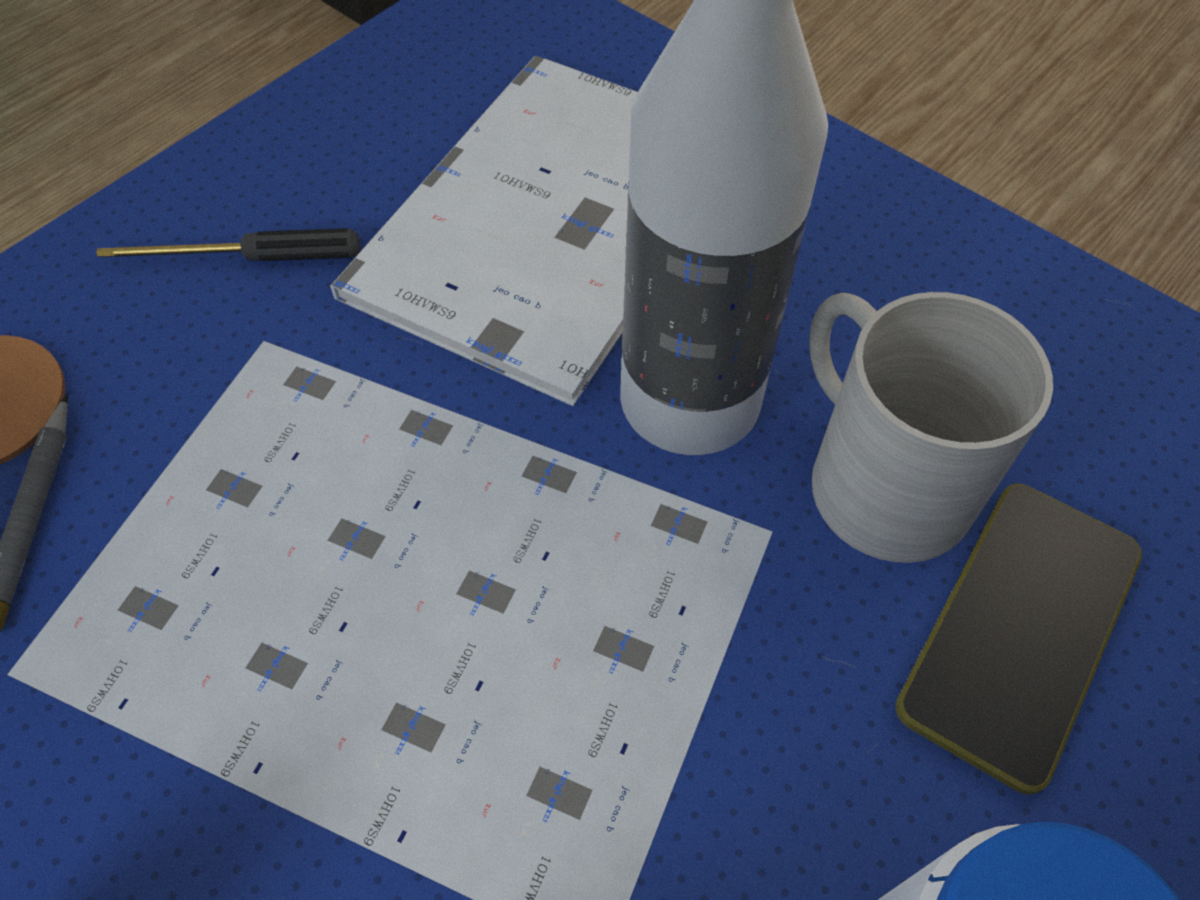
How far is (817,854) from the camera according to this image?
43.3cm

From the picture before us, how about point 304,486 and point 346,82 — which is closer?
point 304,486

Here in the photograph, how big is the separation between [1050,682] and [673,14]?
5.770 feet

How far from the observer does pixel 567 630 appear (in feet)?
1.592

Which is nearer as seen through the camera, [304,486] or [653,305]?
[653,305]

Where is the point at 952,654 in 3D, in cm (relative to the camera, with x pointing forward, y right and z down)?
(47.1, 16.1, 9.3)

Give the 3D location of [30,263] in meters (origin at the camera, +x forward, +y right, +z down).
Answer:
(0.605, -0.333, -0.109)

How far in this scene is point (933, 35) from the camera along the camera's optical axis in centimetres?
192.8

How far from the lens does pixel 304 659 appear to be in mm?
477

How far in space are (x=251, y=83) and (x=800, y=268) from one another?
1545 mm

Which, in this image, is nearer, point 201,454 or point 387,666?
point 387,666

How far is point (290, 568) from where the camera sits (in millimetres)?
501

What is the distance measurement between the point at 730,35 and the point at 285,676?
0.331 meters

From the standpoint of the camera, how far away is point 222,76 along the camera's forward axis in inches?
73.07

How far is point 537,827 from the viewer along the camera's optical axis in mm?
438

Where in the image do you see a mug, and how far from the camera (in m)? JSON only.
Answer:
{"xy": [937, 392], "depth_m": 0.513}

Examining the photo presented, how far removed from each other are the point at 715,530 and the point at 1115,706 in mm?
197

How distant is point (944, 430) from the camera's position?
0.530m
